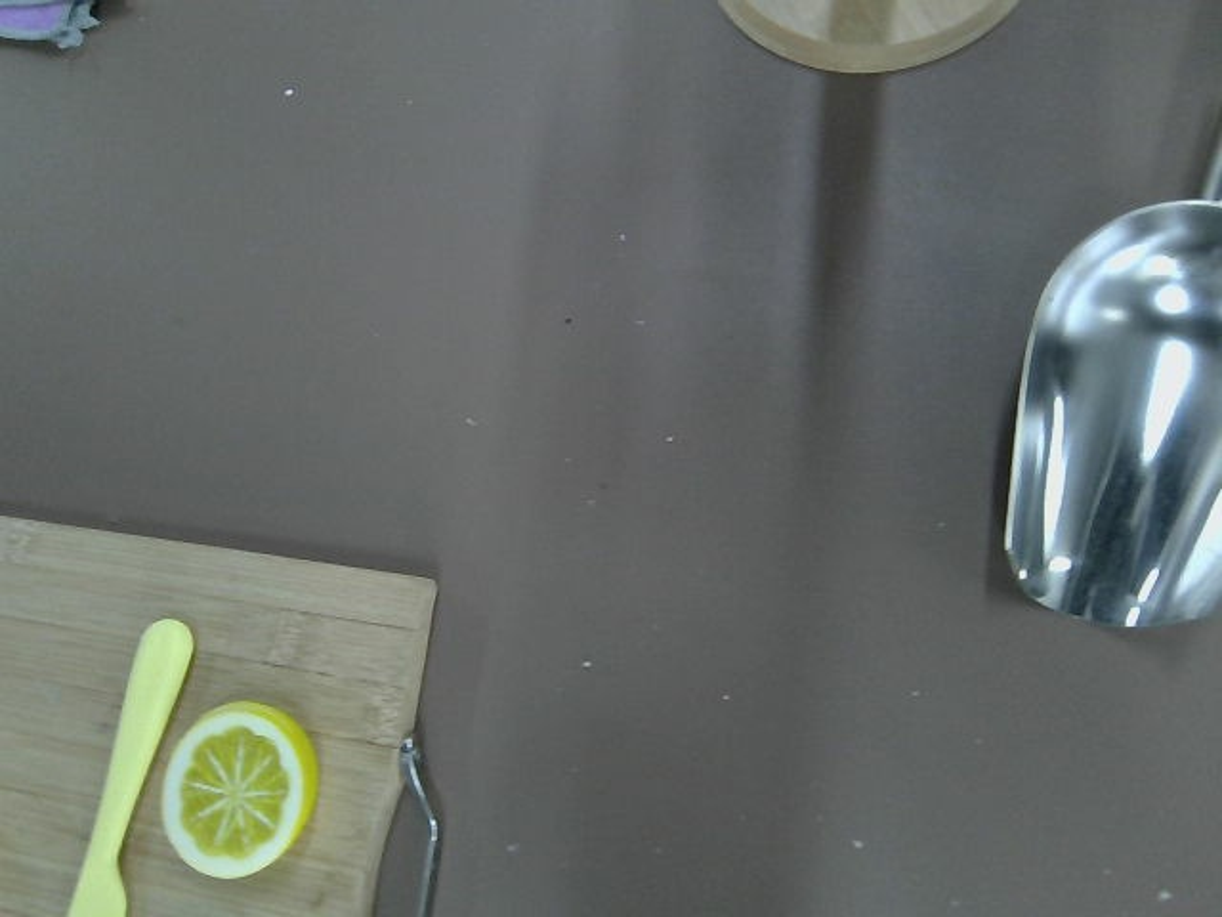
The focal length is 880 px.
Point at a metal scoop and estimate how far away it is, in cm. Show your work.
Pixel: (1114, 520)
Opposite edges: (1113, 222), (1113, 623)
Size in pixels = 623 - 222 = 401 px
Real size ≈ 14.0 cm
Distance = focal length × real size / size in pixels = 880 × 14.0 / 401 = 30.7 cm
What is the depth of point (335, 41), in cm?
42.7
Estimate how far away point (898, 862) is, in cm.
32.0
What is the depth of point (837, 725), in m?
0.333
